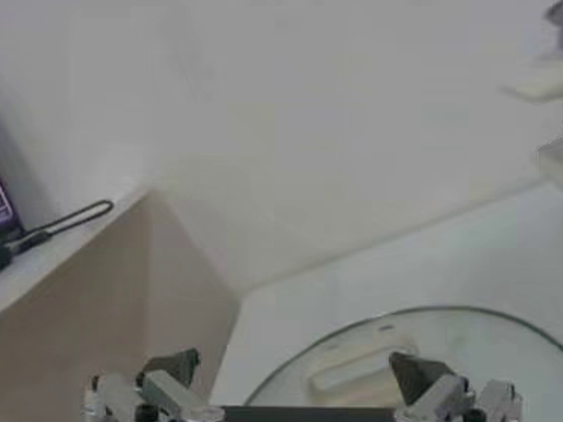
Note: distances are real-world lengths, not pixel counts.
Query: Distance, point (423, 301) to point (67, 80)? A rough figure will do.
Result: approx 524 mm
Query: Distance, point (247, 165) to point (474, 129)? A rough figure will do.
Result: approx 289 mm
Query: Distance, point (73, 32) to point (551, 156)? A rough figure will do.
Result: approx 570 mm
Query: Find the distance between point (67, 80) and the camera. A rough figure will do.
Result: I'd say 659 mm.
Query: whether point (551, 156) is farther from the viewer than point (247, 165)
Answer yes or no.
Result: no
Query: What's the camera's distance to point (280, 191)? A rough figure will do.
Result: Point (280, 191) sits about 673 mm away.
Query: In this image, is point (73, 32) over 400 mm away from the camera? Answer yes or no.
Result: yes
